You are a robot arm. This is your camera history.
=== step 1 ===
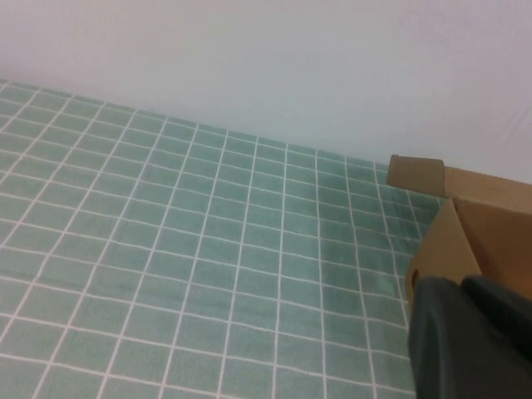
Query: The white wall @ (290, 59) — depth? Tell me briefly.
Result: 27.7 in.
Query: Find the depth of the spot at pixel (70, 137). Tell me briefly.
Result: Roughly 26.9 in.
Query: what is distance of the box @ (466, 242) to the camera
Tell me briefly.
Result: It's 18.5 in away.
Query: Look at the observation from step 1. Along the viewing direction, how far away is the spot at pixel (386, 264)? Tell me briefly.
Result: It's roughly 23.8 in from the lens.
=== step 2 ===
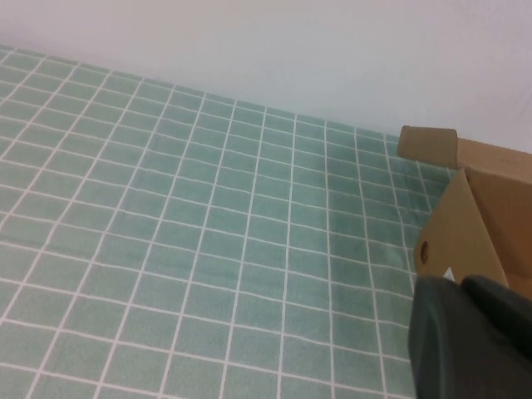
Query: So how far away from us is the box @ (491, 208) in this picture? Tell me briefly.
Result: The depth is 21.3 in.
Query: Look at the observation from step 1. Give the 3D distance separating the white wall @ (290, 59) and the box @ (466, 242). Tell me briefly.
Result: It comes to 14.4 in.
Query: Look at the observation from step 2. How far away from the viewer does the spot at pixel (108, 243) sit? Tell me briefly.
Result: Depth: 19.9 in.
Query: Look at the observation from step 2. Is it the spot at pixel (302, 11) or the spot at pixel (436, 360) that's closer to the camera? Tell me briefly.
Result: Looks like the spot at pixel (436, 360).
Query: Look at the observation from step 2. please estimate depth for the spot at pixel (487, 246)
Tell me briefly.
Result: Looks like 17.1 in.
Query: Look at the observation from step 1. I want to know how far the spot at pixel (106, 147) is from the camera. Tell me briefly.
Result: The camera is 26.9 in from the spot at pixel (106, 147).
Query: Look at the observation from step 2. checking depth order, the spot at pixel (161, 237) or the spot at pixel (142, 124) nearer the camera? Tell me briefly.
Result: The spot at pixel (161, 237) is nearer.
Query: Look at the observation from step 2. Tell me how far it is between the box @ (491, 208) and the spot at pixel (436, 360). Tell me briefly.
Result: That's roughly 19.6 in.
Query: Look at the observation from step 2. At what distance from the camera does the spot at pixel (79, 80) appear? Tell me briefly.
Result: Somewhere near 28.6 in.
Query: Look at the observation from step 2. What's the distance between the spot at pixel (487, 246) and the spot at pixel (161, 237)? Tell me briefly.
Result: Around 12.3 in, point to point.
